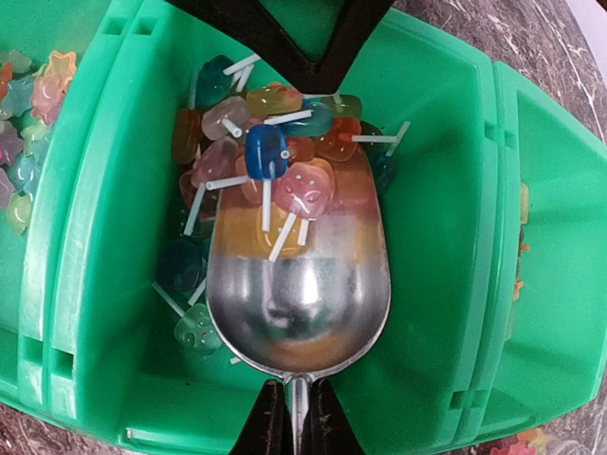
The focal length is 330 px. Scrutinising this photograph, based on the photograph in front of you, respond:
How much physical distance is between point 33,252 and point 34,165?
0.301 ft

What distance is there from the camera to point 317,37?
0.318 ft

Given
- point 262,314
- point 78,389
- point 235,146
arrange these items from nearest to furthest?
point 78,389 → point 262,314 → point 235,146

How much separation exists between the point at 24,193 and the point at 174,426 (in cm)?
12.7

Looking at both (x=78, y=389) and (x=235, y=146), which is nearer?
(x=78, y=389)

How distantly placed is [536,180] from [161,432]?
0.240m

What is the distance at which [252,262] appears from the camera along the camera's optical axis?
0.110 meters

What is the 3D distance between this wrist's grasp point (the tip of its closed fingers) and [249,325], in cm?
2.6

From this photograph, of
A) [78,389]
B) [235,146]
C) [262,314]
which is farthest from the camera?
[235,146]

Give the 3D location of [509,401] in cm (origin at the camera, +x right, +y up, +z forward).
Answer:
(13.4, -10.8, 15.2)

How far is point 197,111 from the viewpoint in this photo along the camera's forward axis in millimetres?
122

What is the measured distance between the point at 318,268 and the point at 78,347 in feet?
0.255

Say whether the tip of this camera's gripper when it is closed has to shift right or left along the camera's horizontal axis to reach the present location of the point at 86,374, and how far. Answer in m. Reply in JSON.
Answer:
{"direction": "left", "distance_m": 0.052}

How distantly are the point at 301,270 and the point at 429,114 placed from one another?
3.27 inches

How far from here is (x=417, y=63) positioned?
0.334 ft

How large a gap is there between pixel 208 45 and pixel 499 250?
0.417ft

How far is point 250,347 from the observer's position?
9.1 cm

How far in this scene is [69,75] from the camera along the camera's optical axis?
0.378ft

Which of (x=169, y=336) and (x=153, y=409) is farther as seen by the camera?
(x=169, y=336)

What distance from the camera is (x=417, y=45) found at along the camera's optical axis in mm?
94

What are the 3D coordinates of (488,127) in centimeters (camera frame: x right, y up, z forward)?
(6.7, 3.5, 9.5)

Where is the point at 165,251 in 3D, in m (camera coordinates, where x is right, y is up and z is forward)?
(-0.056, -0.010, 0.134)

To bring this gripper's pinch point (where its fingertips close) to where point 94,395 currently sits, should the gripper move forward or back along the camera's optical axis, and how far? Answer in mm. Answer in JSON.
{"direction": "back", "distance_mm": 25}

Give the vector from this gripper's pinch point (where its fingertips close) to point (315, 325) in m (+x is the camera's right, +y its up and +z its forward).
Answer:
(0.006, 0.021, 0.006)

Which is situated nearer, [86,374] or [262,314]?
[86,374]

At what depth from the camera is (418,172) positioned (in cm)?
12.8

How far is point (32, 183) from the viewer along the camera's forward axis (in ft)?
0.392
